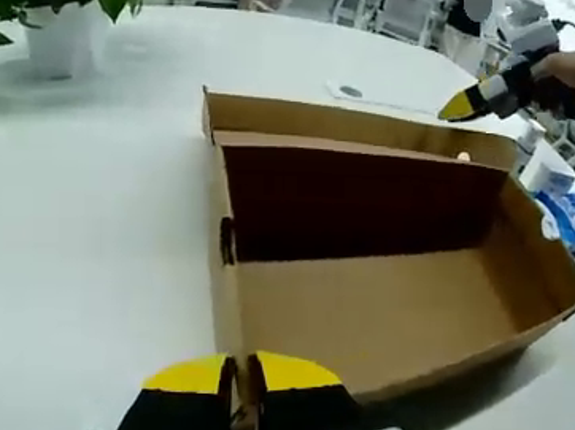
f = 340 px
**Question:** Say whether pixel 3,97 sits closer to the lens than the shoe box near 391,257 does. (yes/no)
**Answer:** No.

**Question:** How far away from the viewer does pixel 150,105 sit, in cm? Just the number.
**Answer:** 38.9

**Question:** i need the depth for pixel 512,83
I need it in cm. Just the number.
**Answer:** 27.5

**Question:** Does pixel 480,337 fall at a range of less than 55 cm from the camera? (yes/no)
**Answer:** Yes.

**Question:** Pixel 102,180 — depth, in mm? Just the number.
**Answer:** 281

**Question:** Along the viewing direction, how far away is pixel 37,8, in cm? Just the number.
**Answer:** 29.0

